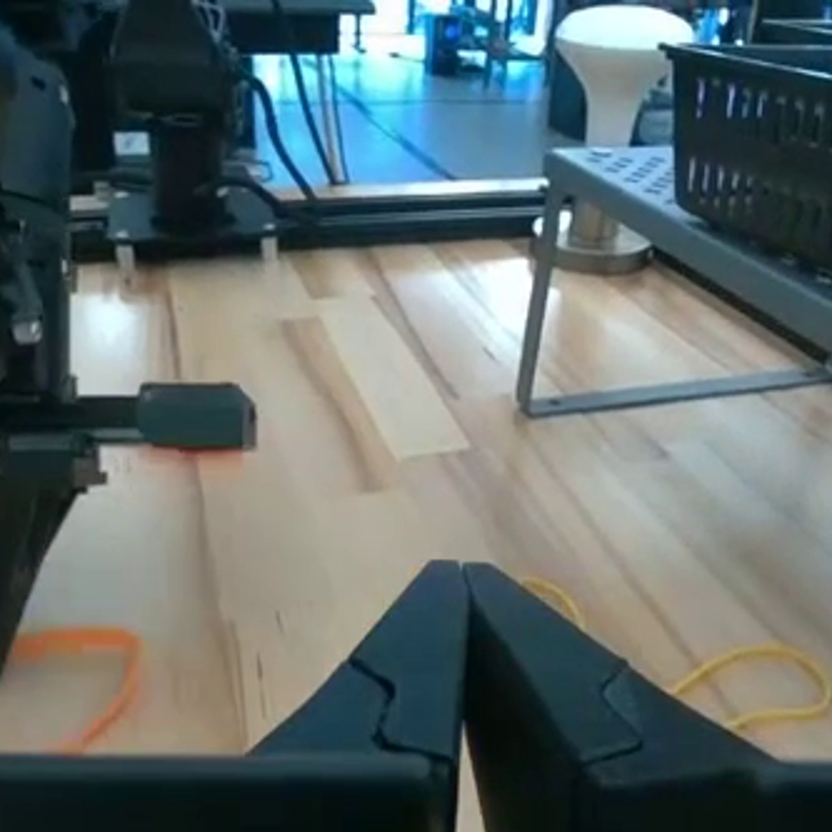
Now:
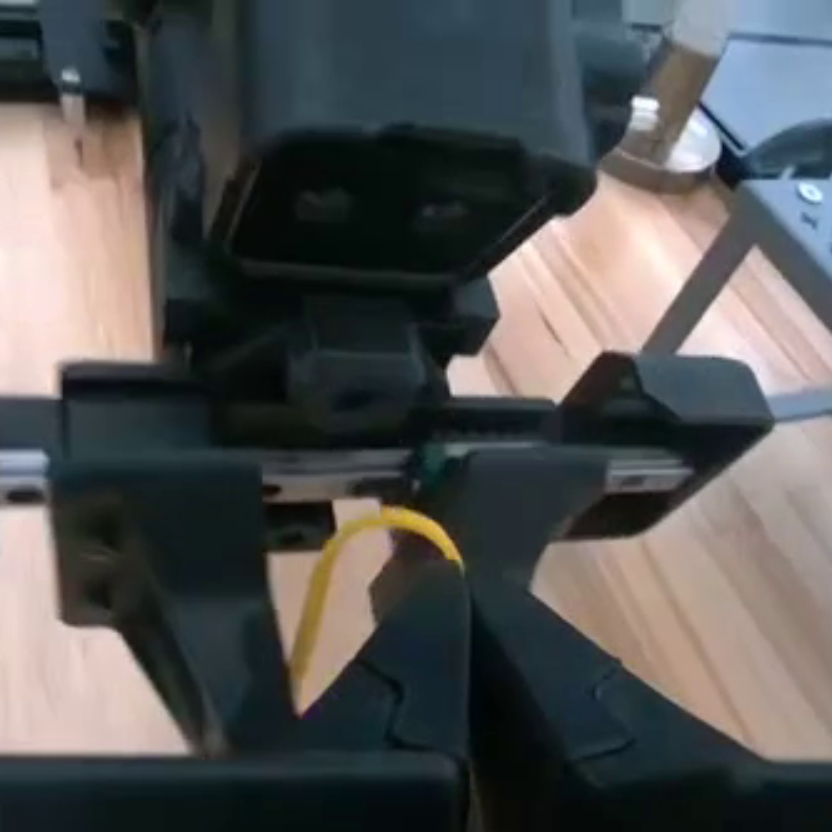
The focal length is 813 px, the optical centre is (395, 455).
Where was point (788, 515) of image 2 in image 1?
[703, 454]
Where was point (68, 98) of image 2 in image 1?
[121, 249]
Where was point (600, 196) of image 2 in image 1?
[551, 281]
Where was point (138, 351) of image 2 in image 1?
[147, 378]
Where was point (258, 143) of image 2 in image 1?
moved
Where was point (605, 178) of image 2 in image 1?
[558, 271]
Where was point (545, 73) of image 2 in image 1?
out of view
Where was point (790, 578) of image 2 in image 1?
[700, 492]
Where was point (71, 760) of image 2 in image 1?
on the gripper
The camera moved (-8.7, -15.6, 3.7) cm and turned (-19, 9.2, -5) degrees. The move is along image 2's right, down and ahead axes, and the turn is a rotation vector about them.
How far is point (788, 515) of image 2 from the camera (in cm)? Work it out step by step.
Match in image 1: (703, 454)
Lens distortion: small
Without the rotation = (703, 454) rotated by (19, -9.2, 5) degrees = (583, 203)
Disparity in y = 203 - 515 = -312 px
Pixels from centre = 203 - 455 = -252 px
Depth = (focal length × move down - pixels from centre × move ahead) / disparity = (813 × (-15.6) - (-252) × 3.7) / (-312) = (-12682.8 - (-932.4)) / (-312) = -11750.4 / (-312) = 37.7 cm
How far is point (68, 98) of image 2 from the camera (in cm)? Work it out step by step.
Match in image 1: (121, 249)
Lens distortion: small
Without the rotation = (121, 249) rotated by (19, -9.2, 5) degrees = (-61, -148)
Disparity in y = -148 - 98 = -246 px
Pixels from centre = -148 - 455 = -603 px
Depth = (focal length × move down - pixels from centre × move ahead) / disparity = (813 × (-15.6) - (-603) × 3.7) / (-246) = (-12682.8 - (-2231.1)) / (-246) = -10451.7 / (-246) = 42.5 cm
